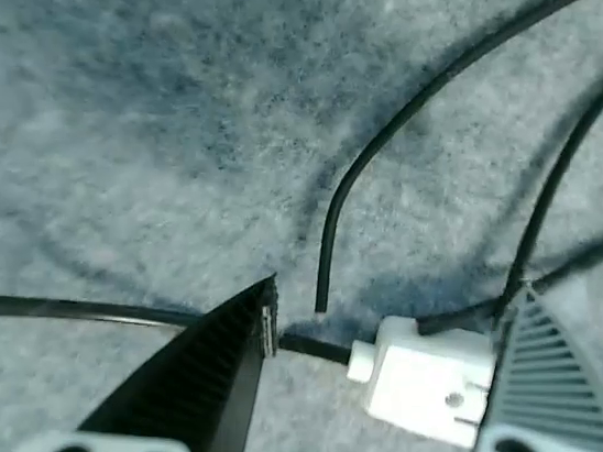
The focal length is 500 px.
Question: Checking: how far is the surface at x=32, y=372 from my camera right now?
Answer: Roughly 16.6 centimetres

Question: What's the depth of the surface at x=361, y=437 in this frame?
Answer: Roughly 16.8 centimetres

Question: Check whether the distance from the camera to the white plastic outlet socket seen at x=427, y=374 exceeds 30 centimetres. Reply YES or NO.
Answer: NO

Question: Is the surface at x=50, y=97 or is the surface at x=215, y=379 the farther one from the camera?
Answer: The surface at x=50, y=97

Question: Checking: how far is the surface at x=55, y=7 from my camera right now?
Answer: Roughly 14.8 centimetres

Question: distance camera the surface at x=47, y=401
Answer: Roughly 16.8 centimetres

